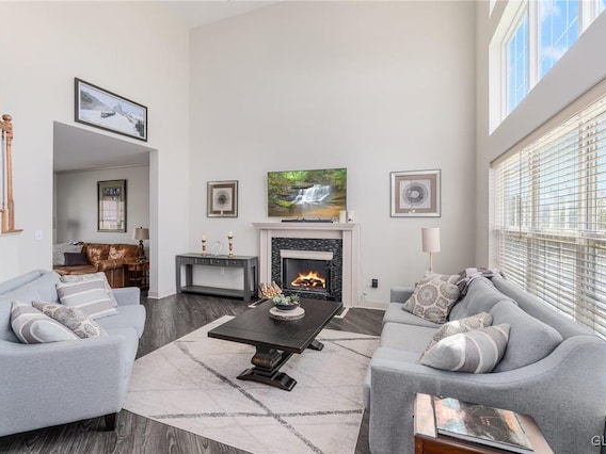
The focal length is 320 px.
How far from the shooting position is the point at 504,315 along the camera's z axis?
1972 mm

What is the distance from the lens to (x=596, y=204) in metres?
1.76

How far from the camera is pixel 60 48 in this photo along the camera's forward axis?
384cm

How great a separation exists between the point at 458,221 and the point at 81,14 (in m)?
5.87

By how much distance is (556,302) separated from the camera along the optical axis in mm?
2200

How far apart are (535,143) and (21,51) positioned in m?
5.24

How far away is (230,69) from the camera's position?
5.71m

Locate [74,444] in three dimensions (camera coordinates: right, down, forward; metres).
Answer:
(-1.37, 1.30, 1.82)

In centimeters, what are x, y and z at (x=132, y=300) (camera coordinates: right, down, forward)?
(-175, 75, 315)

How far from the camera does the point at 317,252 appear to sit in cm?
511

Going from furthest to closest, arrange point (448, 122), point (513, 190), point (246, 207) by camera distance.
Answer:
point (246, 207) > point (448, 122) > point (513, 190)

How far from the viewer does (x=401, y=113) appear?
15.7ft

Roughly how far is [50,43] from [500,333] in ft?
17.7

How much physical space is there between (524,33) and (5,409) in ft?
15.5

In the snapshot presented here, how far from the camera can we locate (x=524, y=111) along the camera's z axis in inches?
103

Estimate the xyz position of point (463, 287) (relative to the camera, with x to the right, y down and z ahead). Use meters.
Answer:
(1.50, 0.57, 3.04)

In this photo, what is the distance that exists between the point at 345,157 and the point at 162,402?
13.3ft

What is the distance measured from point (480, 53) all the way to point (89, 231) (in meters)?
8.36

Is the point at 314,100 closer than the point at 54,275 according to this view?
No

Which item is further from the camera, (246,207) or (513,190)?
(246,207)

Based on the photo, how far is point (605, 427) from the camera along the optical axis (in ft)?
4.73

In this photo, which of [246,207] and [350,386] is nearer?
[350,386]

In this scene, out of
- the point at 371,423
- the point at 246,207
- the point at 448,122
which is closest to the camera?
the point at 371,423
